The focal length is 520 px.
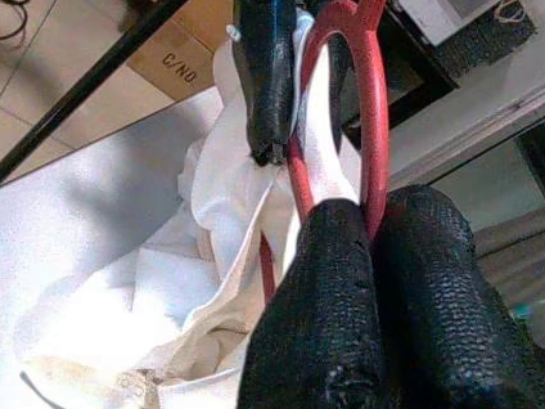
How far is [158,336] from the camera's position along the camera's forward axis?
0.27m

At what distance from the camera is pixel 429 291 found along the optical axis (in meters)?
0.06

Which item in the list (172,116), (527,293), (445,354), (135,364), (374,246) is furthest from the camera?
(527,293)

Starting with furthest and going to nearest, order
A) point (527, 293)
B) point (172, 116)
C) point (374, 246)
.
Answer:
point (527, 293)
point (172, 116)
point (374, 246)

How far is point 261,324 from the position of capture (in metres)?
0.07

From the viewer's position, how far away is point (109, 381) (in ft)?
0.83

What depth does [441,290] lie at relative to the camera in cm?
6.4

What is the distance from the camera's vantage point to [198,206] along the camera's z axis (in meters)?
0.24

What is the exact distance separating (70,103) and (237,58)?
67.6 centimetres

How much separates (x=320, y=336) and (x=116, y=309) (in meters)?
0.23

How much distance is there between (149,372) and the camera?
0.870 ft

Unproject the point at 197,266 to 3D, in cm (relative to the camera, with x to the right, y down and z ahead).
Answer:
(-4.1, 3.4, 29.5)

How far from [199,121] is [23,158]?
1.812ft

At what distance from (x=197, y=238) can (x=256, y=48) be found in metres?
0.17

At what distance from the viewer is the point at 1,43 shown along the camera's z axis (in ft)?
3.96

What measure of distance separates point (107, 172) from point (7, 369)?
119 mm

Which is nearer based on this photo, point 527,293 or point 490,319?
point 490,319

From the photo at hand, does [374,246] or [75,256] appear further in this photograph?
[75,256]

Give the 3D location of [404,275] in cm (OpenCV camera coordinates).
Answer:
(1.8, 1.0, 7.0)

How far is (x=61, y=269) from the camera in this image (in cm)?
26.4

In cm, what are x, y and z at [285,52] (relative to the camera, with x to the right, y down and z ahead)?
(0.4, -4.7, 15.8)

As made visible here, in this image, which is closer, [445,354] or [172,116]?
[445,354]

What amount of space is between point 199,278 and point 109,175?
8.1 cm
